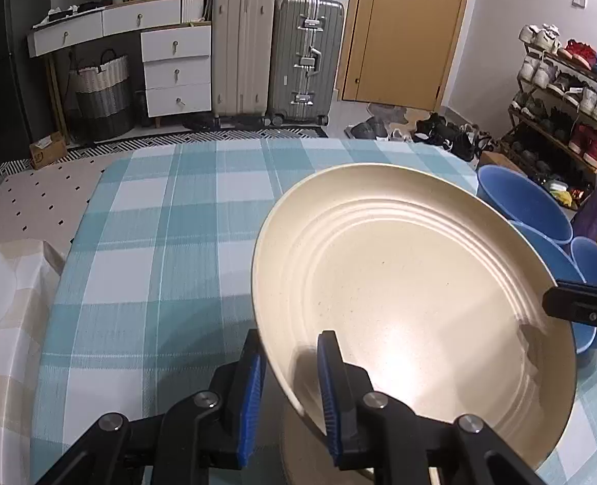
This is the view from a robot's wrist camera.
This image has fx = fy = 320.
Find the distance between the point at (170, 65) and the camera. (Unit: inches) about 57.6 inches
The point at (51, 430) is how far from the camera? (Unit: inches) about 7.6 inches
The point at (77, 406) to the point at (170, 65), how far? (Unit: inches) about 69.7 inches
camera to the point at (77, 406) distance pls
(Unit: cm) about 22.0 centimeters
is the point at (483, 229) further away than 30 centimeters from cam no
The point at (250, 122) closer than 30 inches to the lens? no
